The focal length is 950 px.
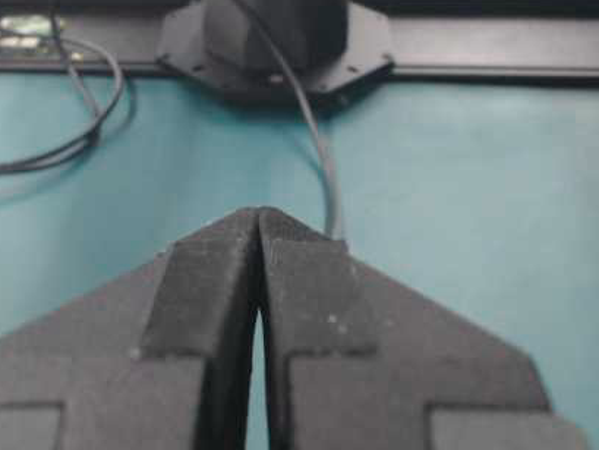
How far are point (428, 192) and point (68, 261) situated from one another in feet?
0.87

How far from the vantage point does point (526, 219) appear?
674 mm

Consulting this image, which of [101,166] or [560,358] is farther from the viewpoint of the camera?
[101,166]

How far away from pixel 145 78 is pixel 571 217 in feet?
1.35

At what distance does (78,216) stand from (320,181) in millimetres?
180

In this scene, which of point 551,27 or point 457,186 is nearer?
point 457,186

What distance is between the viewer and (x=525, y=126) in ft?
2.59

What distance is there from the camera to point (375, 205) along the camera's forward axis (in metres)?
0.69

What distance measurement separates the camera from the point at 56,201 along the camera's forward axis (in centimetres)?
69.7

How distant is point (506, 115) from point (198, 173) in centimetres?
26.8

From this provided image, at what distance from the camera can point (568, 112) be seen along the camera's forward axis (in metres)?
0.81

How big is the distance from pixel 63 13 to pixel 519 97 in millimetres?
490

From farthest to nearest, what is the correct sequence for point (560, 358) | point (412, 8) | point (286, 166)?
1. point (412, 8)
2. point (286, 166)
3. point (560, 358)

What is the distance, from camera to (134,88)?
2.818 feet

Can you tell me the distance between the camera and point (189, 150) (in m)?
0.76

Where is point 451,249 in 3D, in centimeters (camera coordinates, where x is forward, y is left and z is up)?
(64.4, -10.2, -1.7)

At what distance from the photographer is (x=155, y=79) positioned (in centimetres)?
87.3

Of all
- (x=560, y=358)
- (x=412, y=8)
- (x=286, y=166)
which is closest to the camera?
(x=560, y=358)

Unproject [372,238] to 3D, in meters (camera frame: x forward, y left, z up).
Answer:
(0.657, -0.050, -0.009)

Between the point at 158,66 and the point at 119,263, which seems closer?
the point at 119,263

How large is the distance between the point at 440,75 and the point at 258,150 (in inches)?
8.10

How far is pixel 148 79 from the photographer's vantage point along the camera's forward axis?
87.3 centimetres

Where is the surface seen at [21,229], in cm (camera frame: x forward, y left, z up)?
(66.7, 19.7, -0.3)
